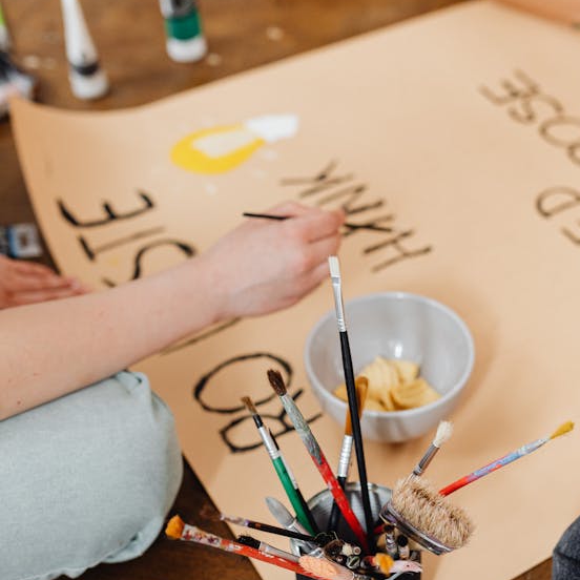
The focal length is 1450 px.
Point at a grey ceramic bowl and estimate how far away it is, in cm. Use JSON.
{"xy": [397, 340], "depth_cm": 116.6}
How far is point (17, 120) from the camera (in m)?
1.468
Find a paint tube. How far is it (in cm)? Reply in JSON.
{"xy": [79, 41], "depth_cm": 150.2}
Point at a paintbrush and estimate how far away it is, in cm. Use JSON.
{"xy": [350, 394], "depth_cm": 90.2}
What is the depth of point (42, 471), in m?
0.960
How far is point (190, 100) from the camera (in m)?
1.523
